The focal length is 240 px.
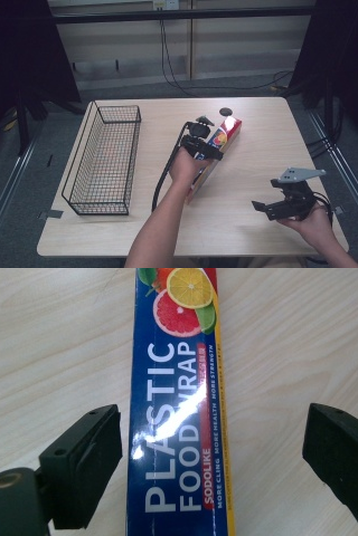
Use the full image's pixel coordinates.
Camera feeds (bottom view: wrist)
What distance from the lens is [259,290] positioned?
22.0 cm

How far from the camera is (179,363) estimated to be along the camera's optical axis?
0.422 feet

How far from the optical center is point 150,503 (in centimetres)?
10.9

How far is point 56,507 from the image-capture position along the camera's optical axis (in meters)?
0.068

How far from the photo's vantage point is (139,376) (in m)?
0.125

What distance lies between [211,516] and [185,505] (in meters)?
0.013

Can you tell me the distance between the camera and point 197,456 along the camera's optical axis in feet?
0.379

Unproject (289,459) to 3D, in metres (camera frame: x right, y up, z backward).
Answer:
(0.084, -0.044, -0.180)

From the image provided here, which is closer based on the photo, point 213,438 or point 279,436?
point 213,438

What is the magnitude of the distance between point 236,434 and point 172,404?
7.7cm

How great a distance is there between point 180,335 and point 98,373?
7.4cm

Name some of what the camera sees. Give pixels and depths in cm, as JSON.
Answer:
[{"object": "plastic food wrap box", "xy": [178, 407], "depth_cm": 12.2}]

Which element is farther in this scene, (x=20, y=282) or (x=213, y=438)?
(x=20, y=282)

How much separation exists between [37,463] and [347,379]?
25.2cm

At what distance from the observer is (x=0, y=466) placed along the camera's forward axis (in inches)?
5.97

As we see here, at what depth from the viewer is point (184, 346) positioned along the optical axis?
132 millimetres

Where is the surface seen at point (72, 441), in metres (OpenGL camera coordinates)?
(-0.031, -0.012, -0.072)

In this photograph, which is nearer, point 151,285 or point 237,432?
point 151,285
